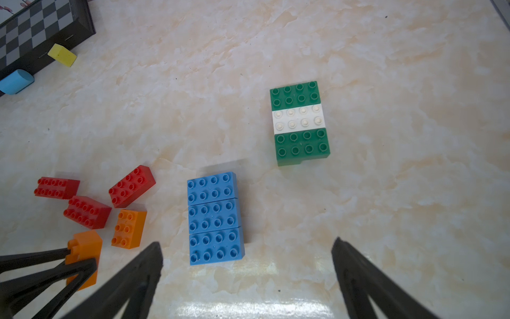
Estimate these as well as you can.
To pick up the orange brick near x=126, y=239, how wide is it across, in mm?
38 millimetres
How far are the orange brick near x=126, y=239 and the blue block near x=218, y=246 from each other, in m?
0.146 metres
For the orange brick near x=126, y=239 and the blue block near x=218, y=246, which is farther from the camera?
the orange brick
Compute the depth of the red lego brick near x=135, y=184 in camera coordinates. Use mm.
280 millimetres
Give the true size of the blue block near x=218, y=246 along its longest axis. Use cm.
6.7 centimetres
